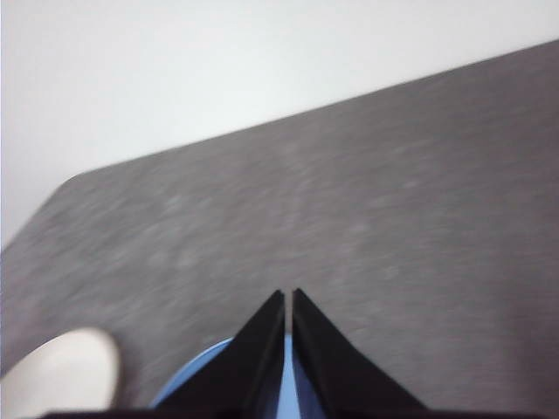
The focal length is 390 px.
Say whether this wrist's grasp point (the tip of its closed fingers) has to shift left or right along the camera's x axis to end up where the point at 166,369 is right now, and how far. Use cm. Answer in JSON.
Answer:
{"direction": "left", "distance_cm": 12.9}

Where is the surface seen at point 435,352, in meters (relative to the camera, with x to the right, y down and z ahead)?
(0.124, 0.120, 0.330)

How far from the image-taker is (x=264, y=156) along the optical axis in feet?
2.242

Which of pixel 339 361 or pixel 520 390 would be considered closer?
pixel 339 361

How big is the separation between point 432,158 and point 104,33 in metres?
0.606

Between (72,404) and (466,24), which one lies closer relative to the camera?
(72,404)

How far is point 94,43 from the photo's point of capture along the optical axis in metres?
0.725

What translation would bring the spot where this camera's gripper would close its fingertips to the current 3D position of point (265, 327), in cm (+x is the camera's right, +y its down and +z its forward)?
(-0.6, -0.1, -2.8)

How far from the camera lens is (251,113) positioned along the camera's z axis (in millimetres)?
776

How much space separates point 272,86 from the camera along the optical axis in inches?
28.62

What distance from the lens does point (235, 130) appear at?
808 millimetres

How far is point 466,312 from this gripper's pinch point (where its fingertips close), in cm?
27.7

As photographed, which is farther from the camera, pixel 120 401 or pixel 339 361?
pixel 120 401

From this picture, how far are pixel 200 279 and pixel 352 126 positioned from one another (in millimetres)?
344

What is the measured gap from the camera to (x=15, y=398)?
1.573ft

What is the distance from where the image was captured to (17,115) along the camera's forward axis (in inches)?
34.49

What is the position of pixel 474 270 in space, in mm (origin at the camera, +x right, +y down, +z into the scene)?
(176, 58, 371)

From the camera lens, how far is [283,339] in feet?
0.357

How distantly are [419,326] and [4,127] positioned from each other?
3.250ft

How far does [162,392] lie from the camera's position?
37.7 cm

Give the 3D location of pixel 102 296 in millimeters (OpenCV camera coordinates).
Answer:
(-262, 126, 565)

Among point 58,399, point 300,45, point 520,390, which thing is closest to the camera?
point 520,390

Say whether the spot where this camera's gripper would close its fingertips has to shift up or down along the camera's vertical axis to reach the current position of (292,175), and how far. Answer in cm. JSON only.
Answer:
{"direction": "up", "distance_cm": 8.1}

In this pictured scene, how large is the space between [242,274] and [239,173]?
9.33 inches

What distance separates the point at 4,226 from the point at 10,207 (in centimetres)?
5.7

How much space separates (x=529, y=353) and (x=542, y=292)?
0.058m

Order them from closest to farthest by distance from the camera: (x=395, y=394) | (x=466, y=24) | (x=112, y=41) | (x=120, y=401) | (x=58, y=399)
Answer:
(x=395, y=394) < (x=120, y=401) < (x=58, y=399) < (x=466, y=24) < (x=112, y=41)
